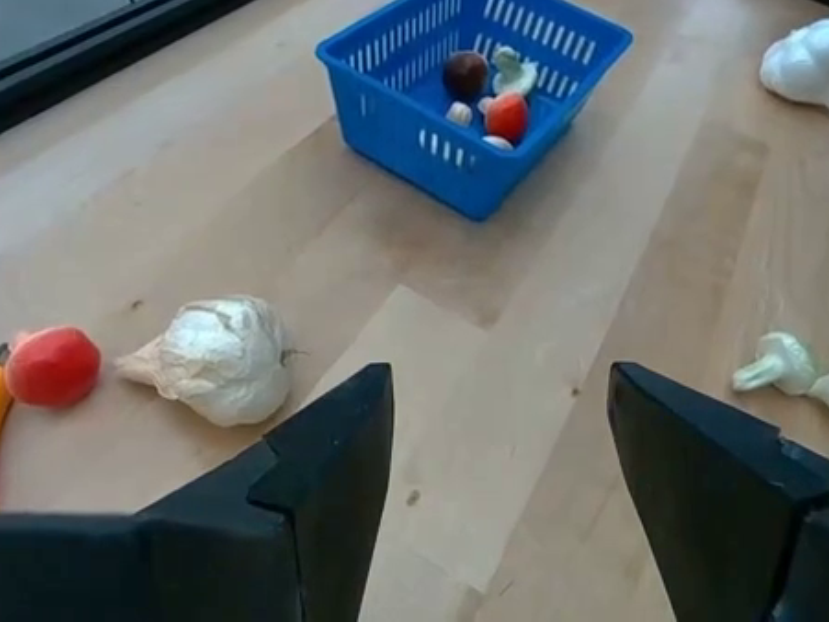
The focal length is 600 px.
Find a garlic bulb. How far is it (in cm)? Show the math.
Location: (212, 363)
Edges: (170, 326), (287, 387)
Span in pixels = √((287 − 170)² + (387 − 326)²) = 132 px
Physical span ≈ 4.5 cm
Distance = focal length × physical span ÷ span in pixels = 600 × 4.5 ÷ 132 = 20.5 cm
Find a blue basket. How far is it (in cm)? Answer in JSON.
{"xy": [476, 8], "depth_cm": 37.1}
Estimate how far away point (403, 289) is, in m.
0.274
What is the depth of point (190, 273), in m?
0.258
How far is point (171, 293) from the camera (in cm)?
25.1
